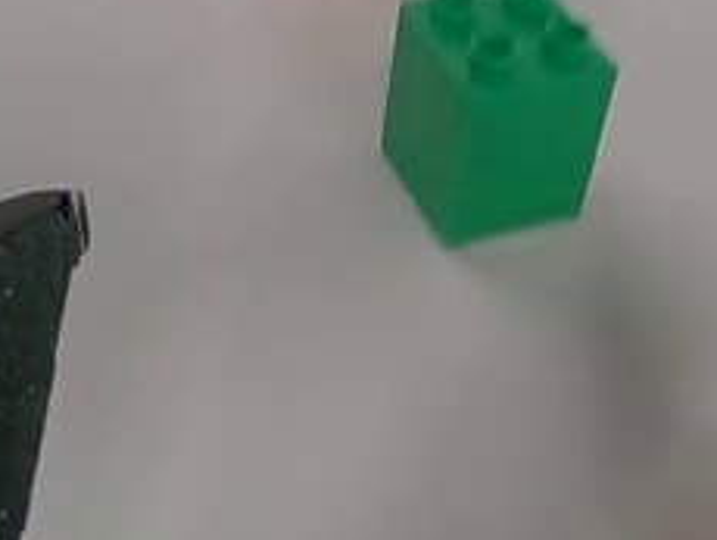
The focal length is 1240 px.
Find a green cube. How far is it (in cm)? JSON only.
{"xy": [503, 82], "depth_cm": 21.7}
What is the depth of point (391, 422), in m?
0.203
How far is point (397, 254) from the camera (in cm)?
23.3
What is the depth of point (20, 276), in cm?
8.6
